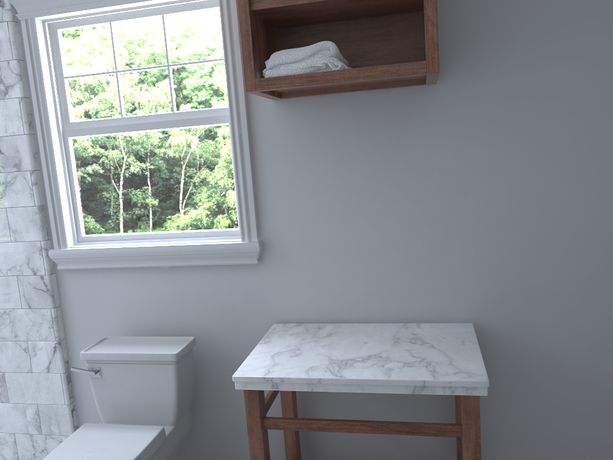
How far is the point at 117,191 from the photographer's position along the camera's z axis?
14034 millimetres

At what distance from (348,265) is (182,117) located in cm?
97

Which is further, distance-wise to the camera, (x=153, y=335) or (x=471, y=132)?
(x=153, y=335)

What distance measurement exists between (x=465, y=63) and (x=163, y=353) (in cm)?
163

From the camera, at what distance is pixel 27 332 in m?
4.57

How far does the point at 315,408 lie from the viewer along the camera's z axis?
7.70 ft

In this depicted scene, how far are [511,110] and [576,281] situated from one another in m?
0.70

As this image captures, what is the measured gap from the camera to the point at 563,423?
213 centimetres

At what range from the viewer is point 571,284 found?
2041mm

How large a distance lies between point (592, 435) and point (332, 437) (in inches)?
41.7

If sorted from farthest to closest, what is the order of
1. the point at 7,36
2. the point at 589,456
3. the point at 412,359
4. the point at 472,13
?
the point at 7,36, the point at 589,456, the point at 472,13, the point at 412,359

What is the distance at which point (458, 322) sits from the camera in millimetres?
2155

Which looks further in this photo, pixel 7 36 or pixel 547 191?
pixel 7 36

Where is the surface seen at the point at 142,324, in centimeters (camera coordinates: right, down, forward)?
(-76, 44, 246)

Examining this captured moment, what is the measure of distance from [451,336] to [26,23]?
7.27ft

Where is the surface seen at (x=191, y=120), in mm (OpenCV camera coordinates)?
(-498, -472, 2293)

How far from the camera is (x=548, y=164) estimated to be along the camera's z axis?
199 centimetres

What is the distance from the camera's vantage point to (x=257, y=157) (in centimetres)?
222

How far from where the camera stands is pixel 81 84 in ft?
46.2

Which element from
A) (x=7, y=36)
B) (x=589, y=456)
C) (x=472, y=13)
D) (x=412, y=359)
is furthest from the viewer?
(x=7, y=36)

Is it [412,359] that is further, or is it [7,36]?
[7,36]

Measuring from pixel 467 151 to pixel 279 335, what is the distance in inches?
40.9

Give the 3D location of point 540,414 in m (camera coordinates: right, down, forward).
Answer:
(0.95, 0.74, 2.15)
